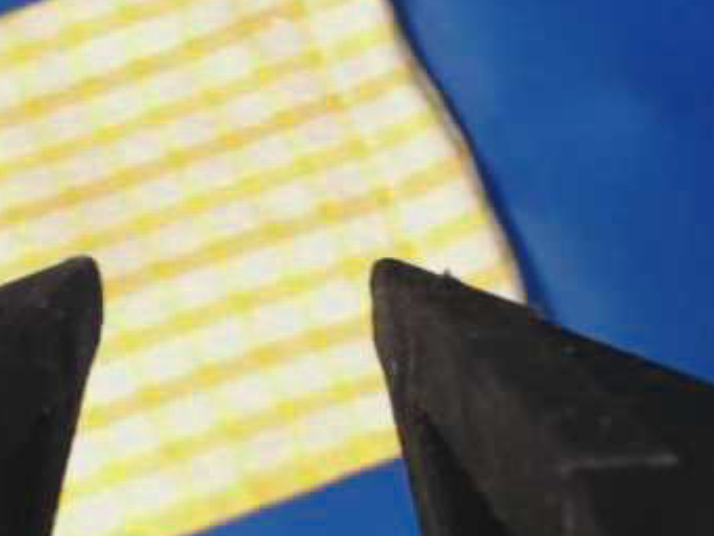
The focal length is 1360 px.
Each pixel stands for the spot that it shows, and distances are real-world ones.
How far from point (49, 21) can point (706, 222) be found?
0.17 metres

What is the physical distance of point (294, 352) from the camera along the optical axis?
1.024ft

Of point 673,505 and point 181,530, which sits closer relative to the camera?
point 673,505

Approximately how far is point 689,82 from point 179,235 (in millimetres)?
132

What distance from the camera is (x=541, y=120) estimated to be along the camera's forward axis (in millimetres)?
338

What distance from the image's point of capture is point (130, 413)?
30.6 centimetres

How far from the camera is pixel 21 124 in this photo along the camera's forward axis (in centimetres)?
33.0

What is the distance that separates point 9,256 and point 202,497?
0.243ft

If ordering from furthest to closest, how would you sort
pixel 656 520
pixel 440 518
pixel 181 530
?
pixel 181 530 → pixel 440 518 → pixel 656 520

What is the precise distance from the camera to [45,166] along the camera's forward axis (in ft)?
1.07

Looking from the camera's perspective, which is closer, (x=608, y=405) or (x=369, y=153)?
(x=608, y=405)

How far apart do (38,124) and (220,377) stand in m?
0.08

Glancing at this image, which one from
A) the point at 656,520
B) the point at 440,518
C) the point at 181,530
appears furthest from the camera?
the point at 181,530

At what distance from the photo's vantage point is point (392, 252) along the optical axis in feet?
1.05

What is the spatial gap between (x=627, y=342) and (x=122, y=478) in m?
0.12

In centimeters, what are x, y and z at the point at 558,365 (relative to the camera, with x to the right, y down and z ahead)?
(1.6, 0.8, 10.9)

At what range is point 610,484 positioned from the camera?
8.4cm

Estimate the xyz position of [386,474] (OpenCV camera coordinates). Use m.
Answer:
(0.006, 0.046, 0.304)

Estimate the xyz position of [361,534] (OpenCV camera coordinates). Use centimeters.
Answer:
(0.1, 5.8, 29.9)

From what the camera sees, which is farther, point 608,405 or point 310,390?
point 310,390

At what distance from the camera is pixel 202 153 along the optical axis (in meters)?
0.33

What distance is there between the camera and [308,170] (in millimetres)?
328
